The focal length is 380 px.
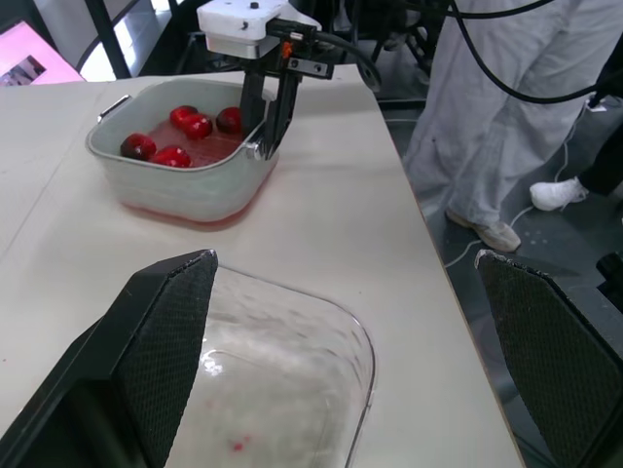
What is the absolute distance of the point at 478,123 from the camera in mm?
929

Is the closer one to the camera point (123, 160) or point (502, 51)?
point (123, 160)

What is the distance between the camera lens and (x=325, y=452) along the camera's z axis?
8.93 inches

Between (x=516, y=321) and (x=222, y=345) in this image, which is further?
(x=222, y=345)

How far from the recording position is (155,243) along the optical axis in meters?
0.347

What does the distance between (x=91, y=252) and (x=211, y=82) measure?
0.695ft

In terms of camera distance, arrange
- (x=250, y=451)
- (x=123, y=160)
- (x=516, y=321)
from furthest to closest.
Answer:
(x=123, y=160)
(x=250, y=451)
(x=516, y=321)

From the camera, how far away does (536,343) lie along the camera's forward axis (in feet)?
0.250

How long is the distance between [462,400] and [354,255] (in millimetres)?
138

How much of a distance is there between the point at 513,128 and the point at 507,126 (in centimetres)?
1.6

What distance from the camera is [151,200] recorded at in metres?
0.348

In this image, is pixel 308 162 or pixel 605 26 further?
pixel 605 26

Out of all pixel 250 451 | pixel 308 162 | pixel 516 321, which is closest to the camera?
pixel 516 321

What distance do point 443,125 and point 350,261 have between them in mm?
785

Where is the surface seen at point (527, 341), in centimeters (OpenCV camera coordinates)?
(4.4, 2.3, 7.9)

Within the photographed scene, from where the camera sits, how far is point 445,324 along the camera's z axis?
28.5cm

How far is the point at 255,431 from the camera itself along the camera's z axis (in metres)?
0.237

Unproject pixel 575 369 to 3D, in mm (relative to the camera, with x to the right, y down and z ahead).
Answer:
(45, 24, 66)

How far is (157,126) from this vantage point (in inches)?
16.53

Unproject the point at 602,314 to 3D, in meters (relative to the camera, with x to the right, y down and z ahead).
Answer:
(0.049, 0.014, 0.065)

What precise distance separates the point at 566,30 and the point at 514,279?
0.954 metres

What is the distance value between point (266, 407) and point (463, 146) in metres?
0.916

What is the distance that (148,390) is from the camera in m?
0.063
